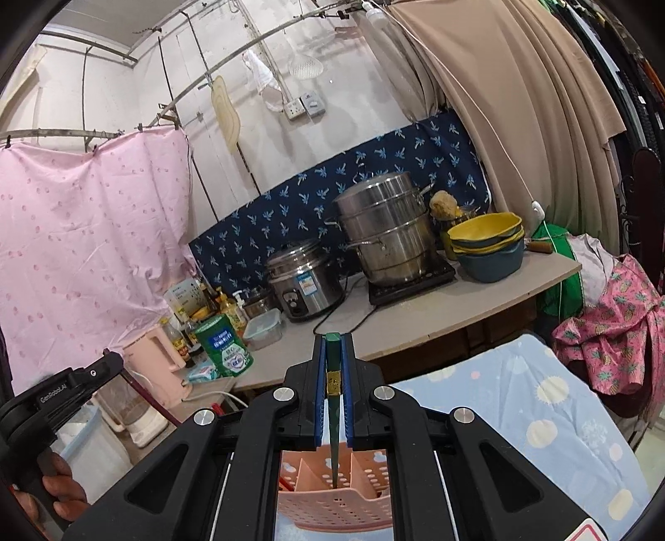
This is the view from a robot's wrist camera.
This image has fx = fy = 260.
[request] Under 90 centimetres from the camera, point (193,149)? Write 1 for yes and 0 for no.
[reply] 0
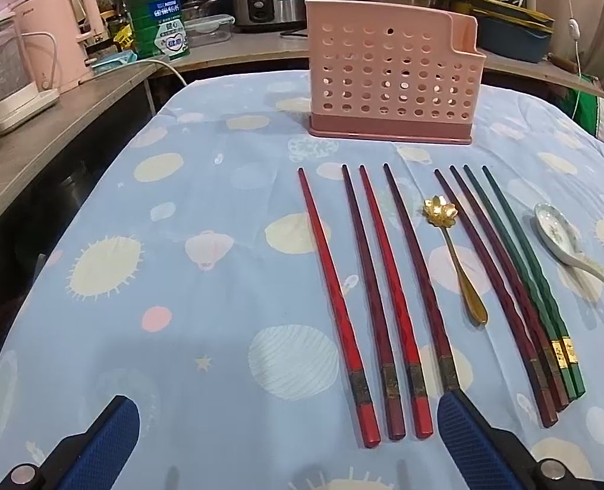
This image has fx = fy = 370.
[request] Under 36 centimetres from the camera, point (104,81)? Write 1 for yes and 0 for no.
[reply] 0
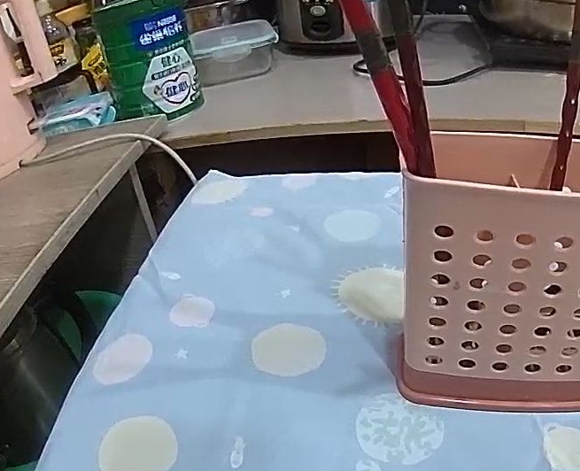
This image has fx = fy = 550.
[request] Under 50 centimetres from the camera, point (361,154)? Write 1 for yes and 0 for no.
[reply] 0
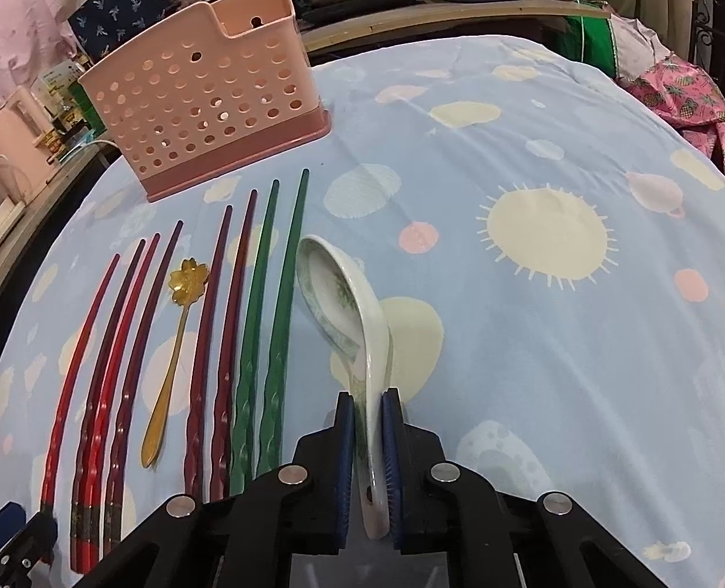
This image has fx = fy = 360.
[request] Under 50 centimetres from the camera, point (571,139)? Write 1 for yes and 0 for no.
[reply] 1
